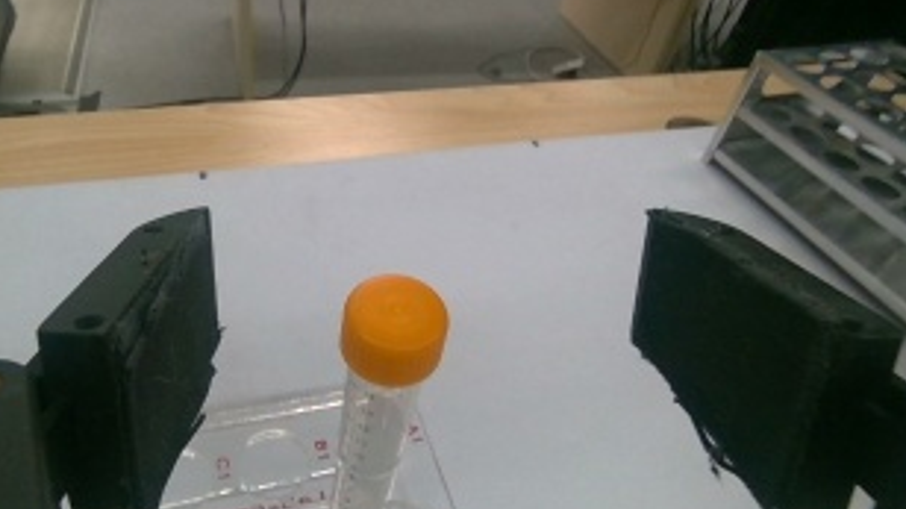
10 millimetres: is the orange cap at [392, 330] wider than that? yes
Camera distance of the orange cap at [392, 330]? 12.1 centimetres
